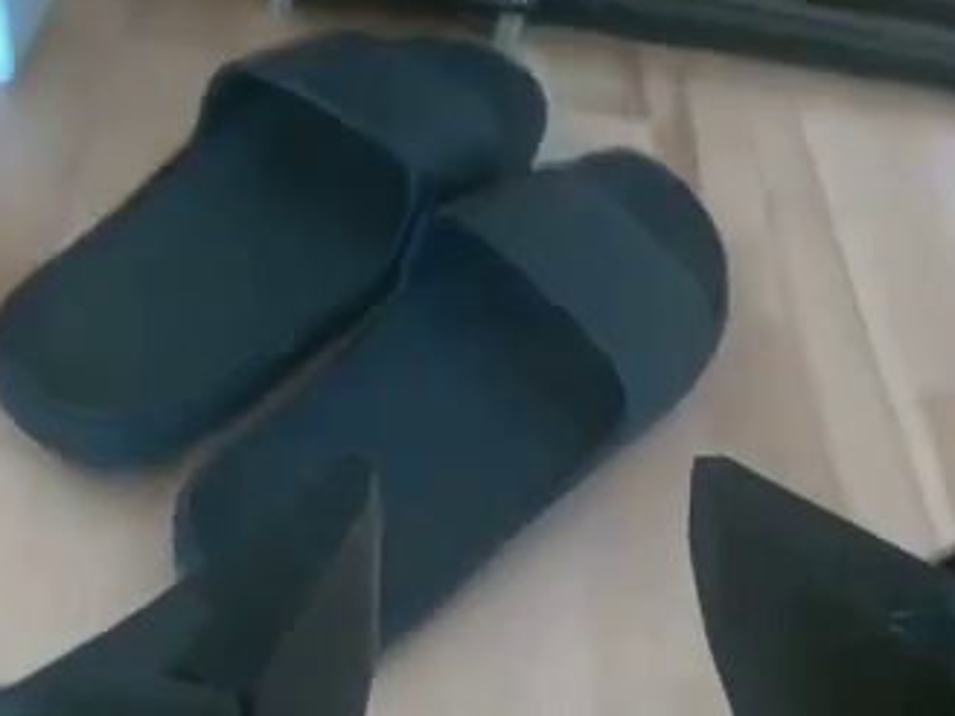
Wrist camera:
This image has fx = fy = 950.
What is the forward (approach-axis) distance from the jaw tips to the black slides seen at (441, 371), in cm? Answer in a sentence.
For the fingertips to be even with the black slides seen at (441, 371), the arm must advance 17.6 centimeters.
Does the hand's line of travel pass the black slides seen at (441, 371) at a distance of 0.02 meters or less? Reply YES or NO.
NO
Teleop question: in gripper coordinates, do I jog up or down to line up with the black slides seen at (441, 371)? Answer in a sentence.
In gripper coordinates, pointing straight at the black slides seen at (441, 371) requires the gripper to move down.
